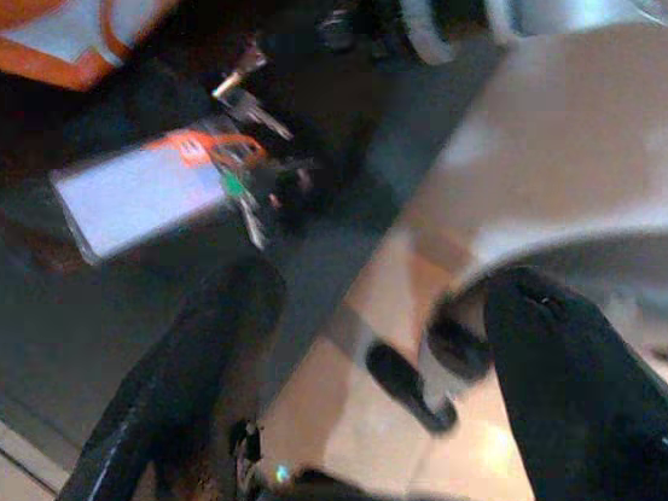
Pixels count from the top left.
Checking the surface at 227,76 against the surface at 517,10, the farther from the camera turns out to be the surface at 227,76.
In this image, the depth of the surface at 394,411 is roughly 0.829 meters.
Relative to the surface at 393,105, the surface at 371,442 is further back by 0.455 meters.
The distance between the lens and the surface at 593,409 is 0.066 meters.
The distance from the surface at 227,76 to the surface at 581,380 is 0.313 meters.
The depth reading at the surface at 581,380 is 0.069 meters.
